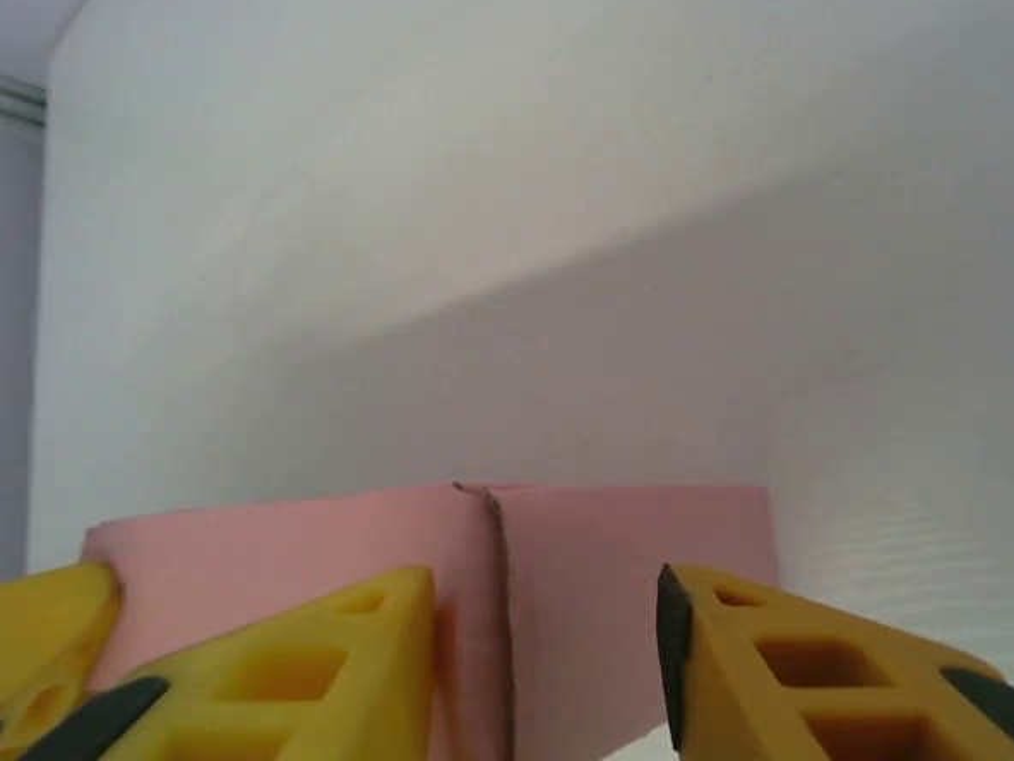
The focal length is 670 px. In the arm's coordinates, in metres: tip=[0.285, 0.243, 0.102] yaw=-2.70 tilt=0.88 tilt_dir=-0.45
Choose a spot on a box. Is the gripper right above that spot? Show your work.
Box: at (634, 539)
Where the gripper would land: (558, 602)
Gap right in the image ≈ -0.001 m
Gap up in the image ≈ 0.007 m
Image right, in the arm's axes = (cos(yaw), sin(yaw)) = (cos(-2.70), sin(-2.70)) = (-0.904, -0.427)
Image up, in the arm's axes = (-sin(yaw), cos(yaw)) = (0.427, -0.904)
Move = gap right × image right + gap up × image up = -0.001 × (-0.904, -0.427) + 0.007 × (0.427, -0.904) = (0.004, -0.006) m
New position = tip + move = (0.285, 0.243) + (0.004, -0.006) = (0.289, 0.237) m
Distance to move = √(0.004² + (-0.006)²) = 0.007 m
Lined up (within 0.02 m)? 0.007 < 0.02, so yes
